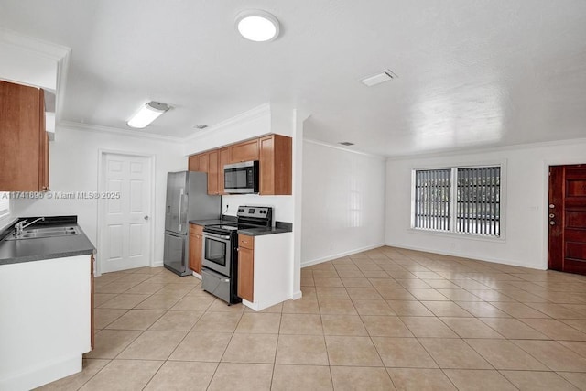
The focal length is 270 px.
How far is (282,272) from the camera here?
3547 mm

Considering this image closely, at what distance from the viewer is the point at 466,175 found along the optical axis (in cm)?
622

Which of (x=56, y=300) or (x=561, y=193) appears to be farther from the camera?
(x=561, y=193)

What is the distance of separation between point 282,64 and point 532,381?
3.20 m

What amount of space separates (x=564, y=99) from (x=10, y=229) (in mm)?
6380

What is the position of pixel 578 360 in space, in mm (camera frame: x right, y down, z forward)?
(2504, 1447, 2381)

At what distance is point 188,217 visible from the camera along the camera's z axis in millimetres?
4617

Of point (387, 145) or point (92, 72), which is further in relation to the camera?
point (387, 145)

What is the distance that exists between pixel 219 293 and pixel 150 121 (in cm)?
248

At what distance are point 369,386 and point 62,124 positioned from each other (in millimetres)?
5264

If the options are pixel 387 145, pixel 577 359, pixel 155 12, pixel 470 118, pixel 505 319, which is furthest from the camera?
pixel 387 145

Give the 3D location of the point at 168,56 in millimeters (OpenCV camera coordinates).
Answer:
(-993, -1114, 2172)

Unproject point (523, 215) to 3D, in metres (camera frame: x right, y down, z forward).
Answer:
(4.64, 0.41, 5.47)

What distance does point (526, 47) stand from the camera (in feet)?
6.40

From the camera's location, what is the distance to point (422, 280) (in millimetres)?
4531

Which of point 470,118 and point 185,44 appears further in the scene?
point 470,118

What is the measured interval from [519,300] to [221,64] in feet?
15.4

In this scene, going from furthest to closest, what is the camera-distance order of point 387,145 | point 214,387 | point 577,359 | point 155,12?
point 387,145, point 577,359, point 214,387, point 155,12

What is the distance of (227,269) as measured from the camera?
3469mm

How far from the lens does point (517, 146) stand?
5492 mm

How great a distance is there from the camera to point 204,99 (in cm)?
312

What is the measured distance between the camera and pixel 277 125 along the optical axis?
3.40 meters

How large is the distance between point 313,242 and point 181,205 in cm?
255
